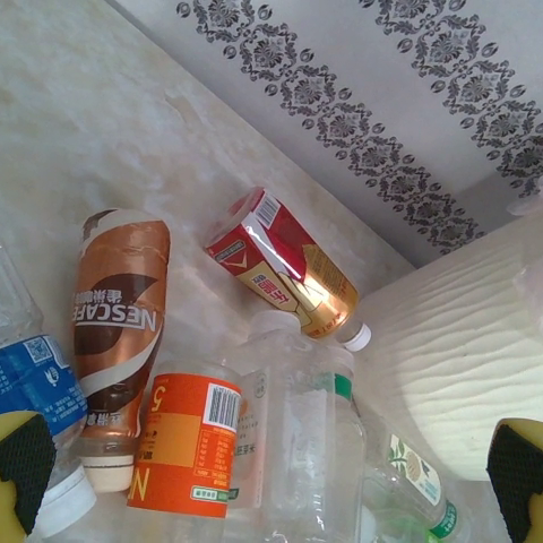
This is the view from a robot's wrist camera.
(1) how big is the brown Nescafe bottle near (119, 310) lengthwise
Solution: Around 162 millimetres.
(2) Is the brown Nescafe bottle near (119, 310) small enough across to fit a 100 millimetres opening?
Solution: Yes.
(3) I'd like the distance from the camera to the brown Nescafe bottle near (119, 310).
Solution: Around 256 millimetres.
